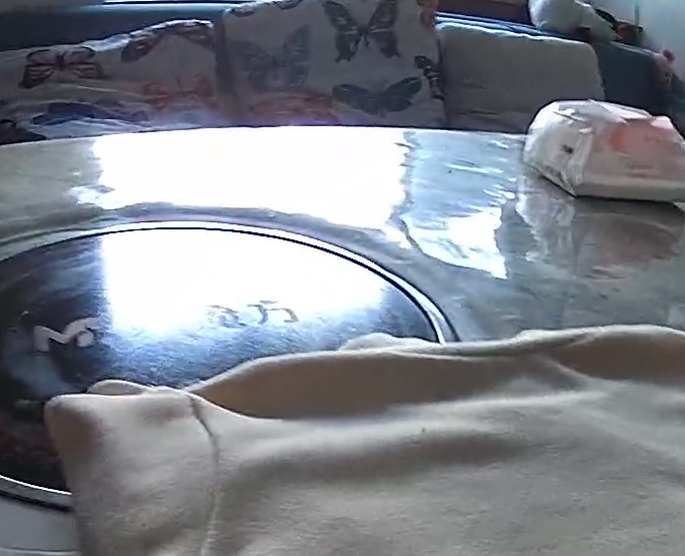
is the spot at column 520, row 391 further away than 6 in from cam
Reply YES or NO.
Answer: YES.
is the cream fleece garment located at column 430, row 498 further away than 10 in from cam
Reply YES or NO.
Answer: NO.
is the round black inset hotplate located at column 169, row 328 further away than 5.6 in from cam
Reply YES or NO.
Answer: YES.
